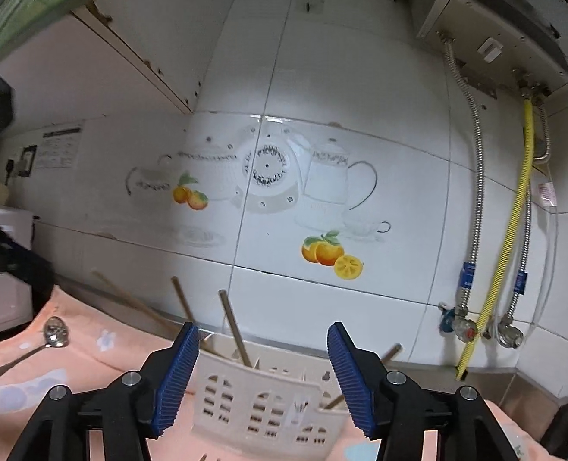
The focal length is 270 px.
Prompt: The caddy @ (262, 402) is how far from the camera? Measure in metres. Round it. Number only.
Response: 0.25

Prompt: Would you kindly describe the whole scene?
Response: The photo shows a kitchen-like corner with white wall tiles decorated with pictures of fruit and crockery. A white perforated container with sticks or handles poking out stands on a peach-coloured patterned cloth, with a ladle to its left. Black gripper fingers reach in from the bottom, and flexible hoses, one of them yellow, hang down the wall on the right.

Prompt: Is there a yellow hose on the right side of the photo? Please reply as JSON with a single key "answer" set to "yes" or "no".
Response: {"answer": "yes"}

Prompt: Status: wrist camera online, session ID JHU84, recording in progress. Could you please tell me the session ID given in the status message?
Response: The session ID is JHU84.

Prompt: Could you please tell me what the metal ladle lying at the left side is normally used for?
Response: It is normally used for scooping and serving soups, sauces or other liquids.

